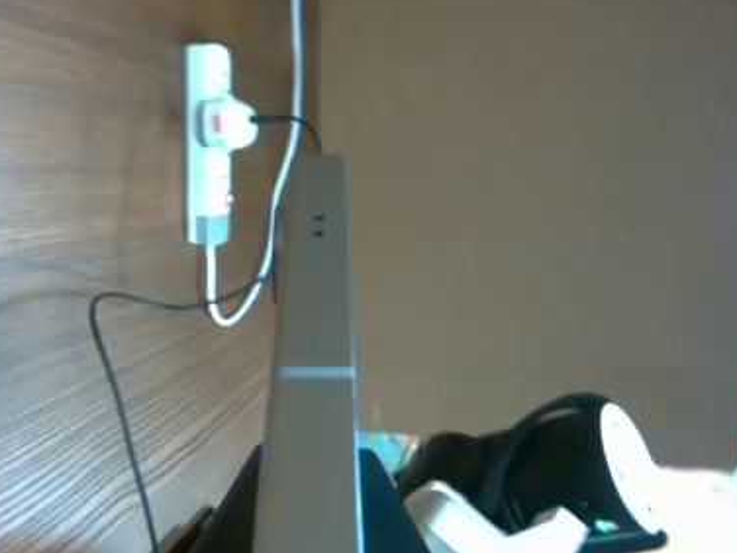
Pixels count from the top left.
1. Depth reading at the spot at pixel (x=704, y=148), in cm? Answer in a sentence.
The photo places the spot at pixel (x=704, y=148) at a depth of 90.6 centimetres.
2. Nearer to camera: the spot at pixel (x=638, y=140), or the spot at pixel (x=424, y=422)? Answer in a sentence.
The spot at pixel (x=638, y=140) and the spot at pixel (x=424, y=422) differ in depth, and the closer of them is the spot at pixel (x=638, y=140).
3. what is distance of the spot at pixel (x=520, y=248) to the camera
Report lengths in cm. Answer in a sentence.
The distance between the lens and the spot at pixel (x=520, y=248) is 98.3 centimetres.
